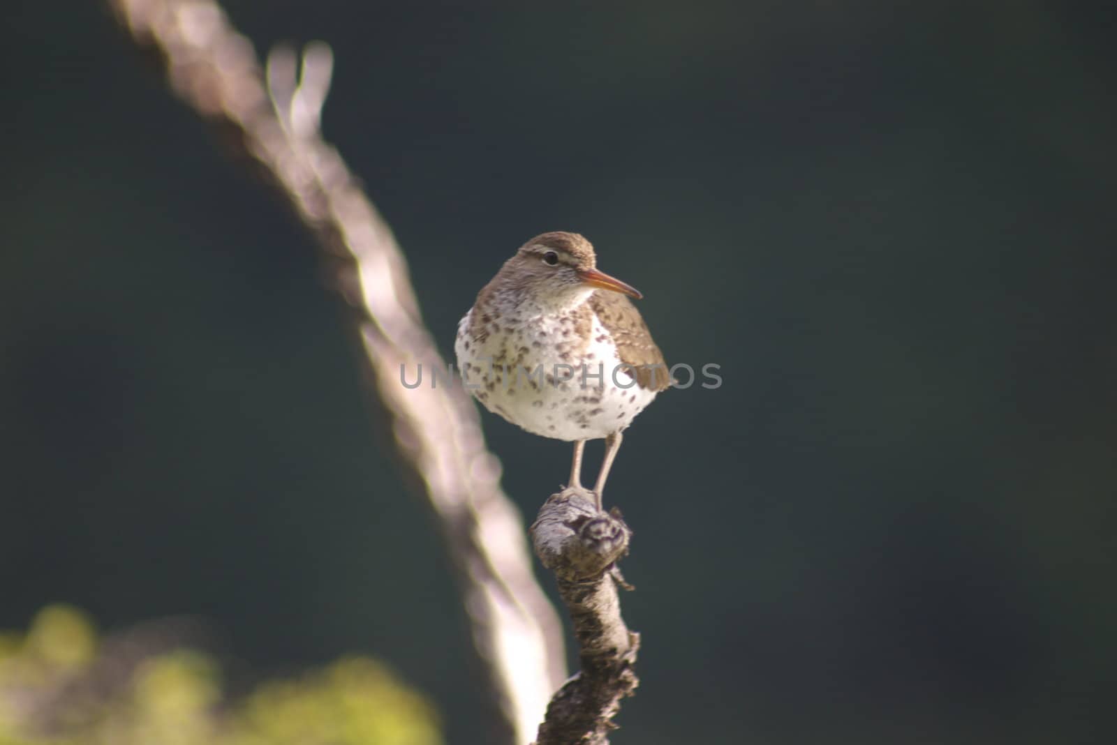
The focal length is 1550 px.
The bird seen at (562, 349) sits 0.50 m from the camera.
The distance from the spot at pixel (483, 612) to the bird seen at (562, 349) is 0.12 m.
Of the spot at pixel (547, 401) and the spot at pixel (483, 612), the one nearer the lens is the spot at pixel (547, 401).
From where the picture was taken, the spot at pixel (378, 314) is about 0.52 m away.
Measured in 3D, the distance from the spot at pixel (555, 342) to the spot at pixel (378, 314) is 0.06 m.
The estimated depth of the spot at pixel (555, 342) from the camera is 0.50 m.
